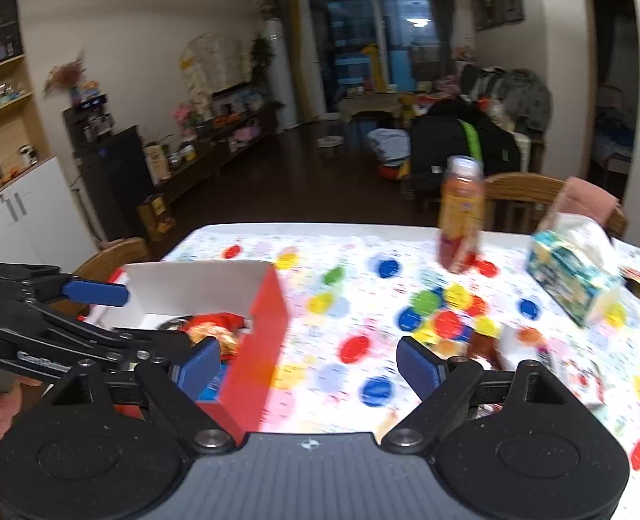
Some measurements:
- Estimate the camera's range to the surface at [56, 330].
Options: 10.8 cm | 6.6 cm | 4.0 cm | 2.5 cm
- 10.8 cm
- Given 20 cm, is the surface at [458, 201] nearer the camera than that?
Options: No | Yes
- No
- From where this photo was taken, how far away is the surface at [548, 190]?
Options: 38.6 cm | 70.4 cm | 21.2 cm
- 70.4 cm
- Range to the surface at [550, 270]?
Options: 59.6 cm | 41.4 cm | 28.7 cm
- 41.4 cm
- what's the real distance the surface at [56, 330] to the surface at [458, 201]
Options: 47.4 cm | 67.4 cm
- 47.4 cm
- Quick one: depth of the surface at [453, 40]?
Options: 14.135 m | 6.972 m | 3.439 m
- 3.439 m
